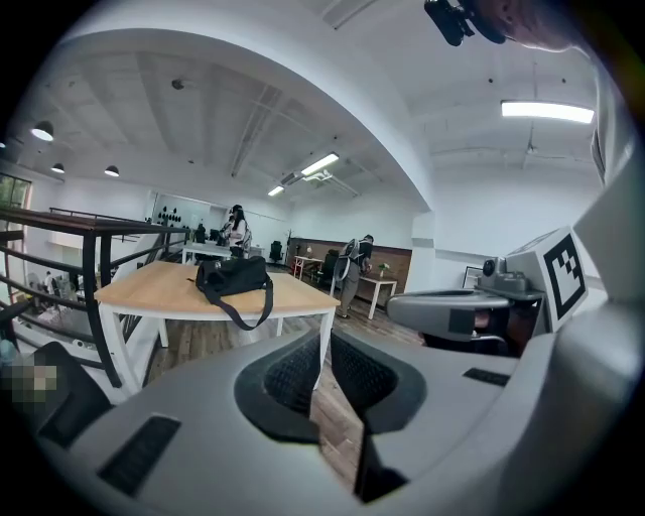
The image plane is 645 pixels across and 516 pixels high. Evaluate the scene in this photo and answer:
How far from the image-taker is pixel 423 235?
2.441 metres

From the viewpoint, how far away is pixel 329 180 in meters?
3.493

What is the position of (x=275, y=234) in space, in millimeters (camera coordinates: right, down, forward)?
(-2076, -960, 6391)

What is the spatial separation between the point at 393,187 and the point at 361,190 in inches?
37.55

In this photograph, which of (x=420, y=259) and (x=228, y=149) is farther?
(x=228, y=149)

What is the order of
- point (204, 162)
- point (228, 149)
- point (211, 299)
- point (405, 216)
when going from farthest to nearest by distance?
point (204, 162)
point (228, 149)
point (405, 216)
point (211, 299)

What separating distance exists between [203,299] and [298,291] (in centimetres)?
58.0

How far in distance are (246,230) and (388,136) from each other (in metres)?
2.807

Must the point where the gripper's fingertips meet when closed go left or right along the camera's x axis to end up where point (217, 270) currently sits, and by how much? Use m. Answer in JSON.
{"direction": "left", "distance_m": 0.475}

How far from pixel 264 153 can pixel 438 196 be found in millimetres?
4489

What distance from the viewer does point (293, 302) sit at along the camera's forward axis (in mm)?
784

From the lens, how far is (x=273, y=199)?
20.343 feet

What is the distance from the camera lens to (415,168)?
5.777 ft

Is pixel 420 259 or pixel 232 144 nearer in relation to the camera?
pixel 420 259

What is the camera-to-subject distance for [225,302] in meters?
0.580

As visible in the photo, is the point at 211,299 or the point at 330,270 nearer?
the point at 211,299

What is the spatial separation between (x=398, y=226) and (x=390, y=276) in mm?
1135

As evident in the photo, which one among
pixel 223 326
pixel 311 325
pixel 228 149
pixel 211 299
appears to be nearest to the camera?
pixel 211 299

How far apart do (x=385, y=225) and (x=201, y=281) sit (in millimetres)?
3560

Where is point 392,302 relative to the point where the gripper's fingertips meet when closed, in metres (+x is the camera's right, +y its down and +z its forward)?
(0.060, -0.008, 0.028)

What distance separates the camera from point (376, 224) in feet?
11.699

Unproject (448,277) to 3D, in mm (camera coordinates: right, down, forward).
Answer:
(2249, 382, 2267)

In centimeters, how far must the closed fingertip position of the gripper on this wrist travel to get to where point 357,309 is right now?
314.7

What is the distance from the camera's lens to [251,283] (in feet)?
2.685

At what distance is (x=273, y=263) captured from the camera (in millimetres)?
6182

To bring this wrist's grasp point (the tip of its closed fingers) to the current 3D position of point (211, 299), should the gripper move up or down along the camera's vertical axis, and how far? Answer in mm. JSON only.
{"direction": "down", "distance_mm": 122}

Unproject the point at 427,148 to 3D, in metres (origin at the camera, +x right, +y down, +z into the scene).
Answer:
(1.899, -1.968, 2.105)
